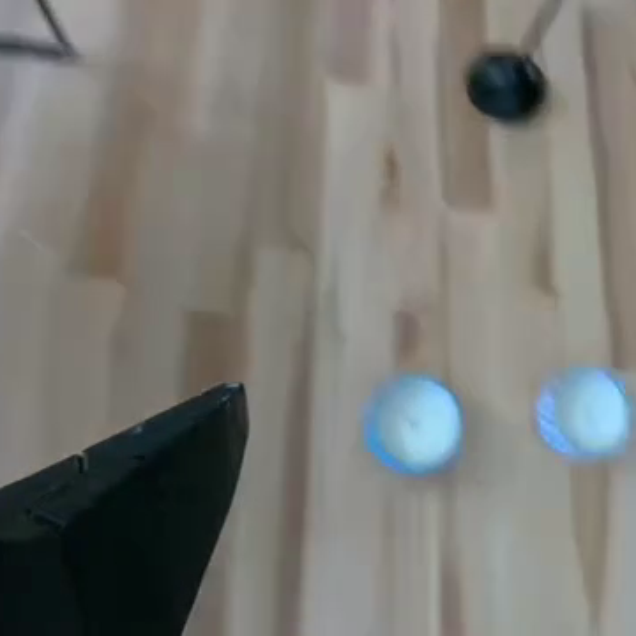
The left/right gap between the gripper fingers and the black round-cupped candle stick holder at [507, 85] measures 7.4 cm to the right.
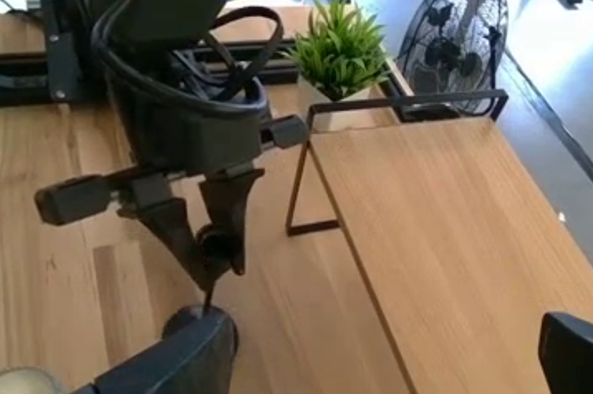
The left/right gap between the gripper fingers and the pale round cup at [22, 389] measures 26.7 cm to the left.
